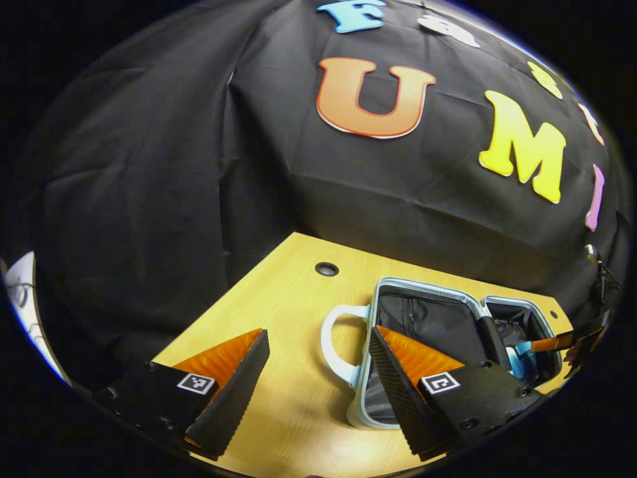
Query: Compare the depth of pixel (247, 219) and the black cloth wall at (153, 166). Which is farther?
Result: Pixel (247, 219)
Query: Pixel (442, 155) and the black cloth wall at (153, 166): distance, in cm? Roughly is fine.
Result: ~67 centimeters
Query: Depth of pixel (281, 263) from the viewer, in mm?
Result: ~415 millimeters
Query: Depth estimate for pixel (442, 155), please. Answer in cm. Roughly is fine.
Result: ~39 centimeters
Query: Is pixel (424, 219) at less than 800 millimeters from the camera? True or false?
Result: True
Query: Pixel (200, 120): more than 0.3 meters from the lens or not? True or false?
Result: True
